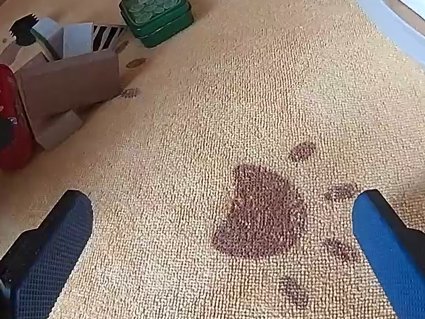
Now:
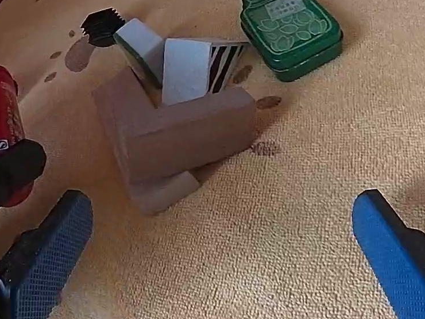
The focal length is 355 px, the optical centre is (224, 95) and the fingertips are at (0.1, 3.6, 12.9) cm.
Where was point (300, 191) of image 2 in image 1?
[150, 116]
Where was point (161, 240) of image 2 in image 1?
[53, 166]
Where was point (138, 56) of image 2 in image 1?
[46, 42]
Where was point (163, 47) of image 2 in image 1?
[63, 31]
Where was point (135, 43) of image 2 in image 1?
[45, 33]
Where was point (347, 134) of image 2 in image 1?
[188, 74]
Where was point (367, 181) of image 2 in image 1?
[200, 103]
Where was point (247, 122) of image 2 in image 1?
[114, 71]
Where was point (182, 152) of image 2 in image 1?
[68, 95]
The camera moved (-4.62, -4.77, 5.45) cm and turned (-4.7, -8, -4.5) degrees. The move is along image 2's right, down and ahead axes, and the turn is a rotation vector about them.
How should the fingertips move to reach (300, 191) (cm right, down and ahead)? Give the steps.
Same point in image 1: (150, 116)
Lens distortion: small
Without the rotation = (150, 116) rotated by (4.7, 8, 4.5) degrees = (200, 83)
Disparity in y = 83 − 191 = -108 px
Pixels from centre = 83 − 95 = -12 px
Depth = (focal length × move down − pixels from centre × move ahead) / disparity = (355 × (-4.77) − (-12) × 5.45) / (-108) = (-1693.35 − (-65.4)) / (-108) = -1627.95 / (-108) = 15.1 cm
Right of the camera ≈ 3.3 cm
Down from the camera ≈ 4.2 cm
Offset = (right, down, depth) − fingertips = (3.3, 4.2, 15.1) − (0.1, 3.6, 12.9) = (3.2, 0.6, 2.2) cm
Between the fingers? no
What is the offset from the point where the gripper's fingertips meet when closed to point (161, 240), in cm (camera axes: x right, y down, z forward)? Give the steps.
Same point in image 1: (53, 166)
Lens distortion: noticeable, but triangulation still works here
Without the rotation = (53, 166) rotated by (4.7, 8, 4.5) degrees = (109, 122)
Disparity in y = 122 − 240 = -118 px
Pixels from centre = 122 − 95 = 27 px
Depth = (focal length × move down − pixels from centre × move ahead) / disparity = (355 × (-4.77) − 27 × 5.45) / (-118) = (-1693.35 − 147.15) / (-118) = -1840.5 / (-118) = 15.6 cm
Right of the camera ≈ -3.0 cm
Down from the camera ≈ 6.9 cm
Offset = (right, down, depth) − fingertips = (-3.0, 6.9, 15.6) − (0.1, 3.6, 12.9) = (-3.1, 3.3, 2.7) cm
Between the fingers? no
